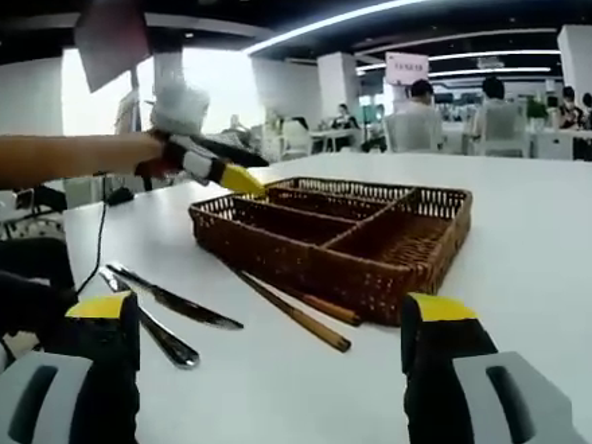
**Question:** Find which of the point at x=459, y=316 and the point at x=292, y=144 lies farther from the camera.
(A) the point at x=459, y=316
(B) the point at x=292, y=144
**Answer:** (B) the point at x=292, y=144

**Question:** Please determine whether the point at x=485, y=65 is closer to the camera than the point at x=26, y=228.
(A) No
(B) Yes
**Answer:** (A) No

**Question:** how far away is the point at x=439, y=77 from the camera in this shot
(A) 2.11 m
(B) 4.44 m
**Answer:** (B) 4.44 m

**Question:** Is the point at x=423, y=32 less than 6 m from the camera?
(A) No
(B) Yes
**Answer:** (B) Yes

